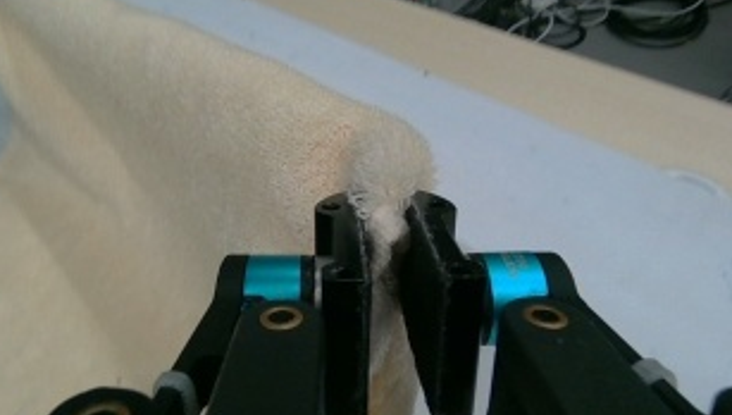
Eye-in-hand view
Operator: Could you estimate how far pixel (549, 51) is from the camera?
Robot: ~33.5 cm
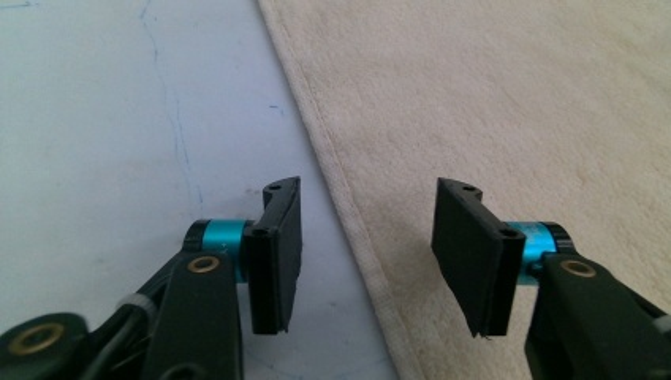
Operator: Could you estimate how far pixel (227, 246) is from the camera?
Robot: ~7.5 cm
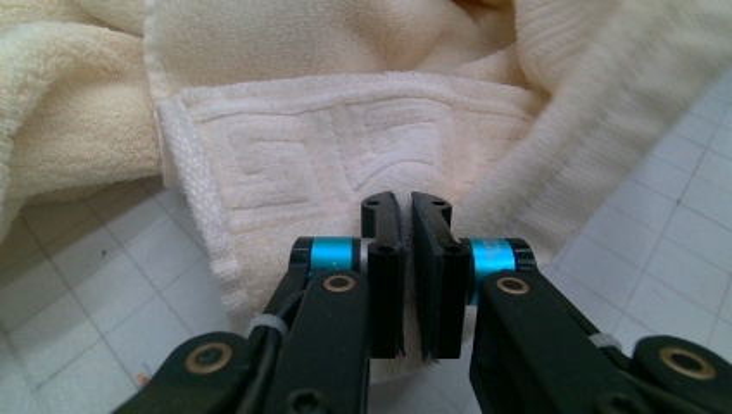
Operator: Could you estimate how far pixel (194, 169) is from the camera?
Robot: ~10.9 cm
